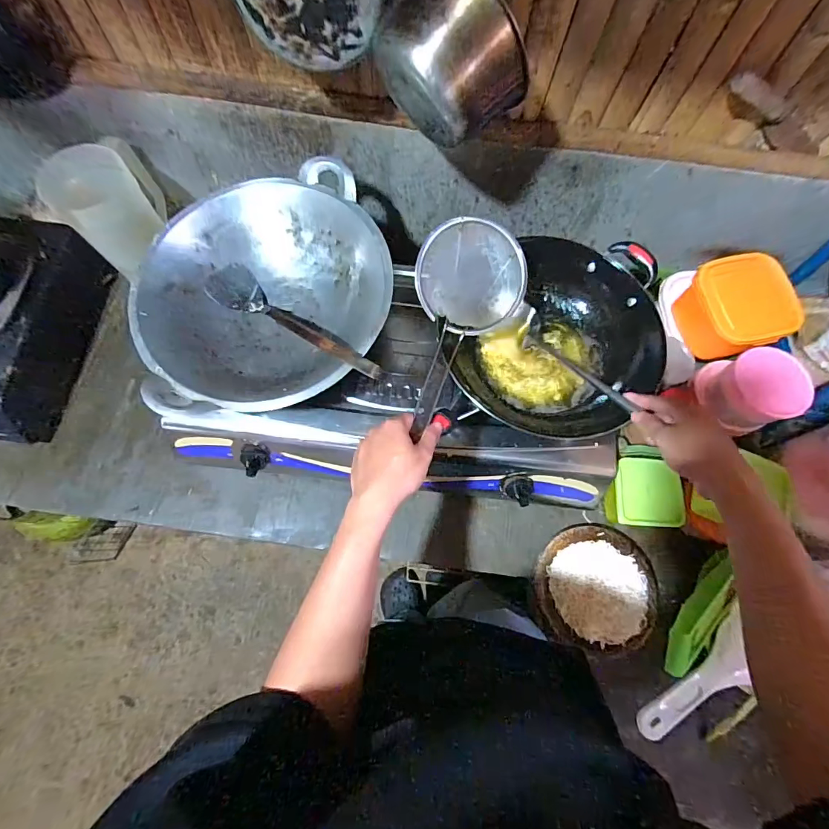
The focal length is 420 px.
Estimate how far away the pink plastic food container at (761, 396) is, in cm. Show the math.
Endpoints: (701, 407), (808, 371)
Physical span ≈ 17.6 cm
Span in pixels = sqrt((808 - 701)^2 + (407 - 371)^2) = 113 px
Depth = focal length * physical span / span in pixels = 420 * 17.6 / 113 = 65.4 cm
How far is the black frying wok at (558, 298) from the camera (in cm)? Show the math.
Endpoints: (603, 255), (511, 427)
Physical span ≈ 28.6 cm
Span in pixels = sqrt((603 - 511)^2 + (427 - 255)^2) = 195 px
Depth = focal length * physical span / span in pixels = 420 * 28.6 / 195 = 61.6 cm
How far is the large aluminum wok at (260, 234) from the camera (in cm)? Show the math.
Endpoints: (129, 284), (393, 284)
Physical span ≈ 38.7 cm
Span in pixels = 393 - 129 = 264 px
Depth = focal length * physical span / span in pixels = 420 * 38.7 / 264 = 61.6 cm
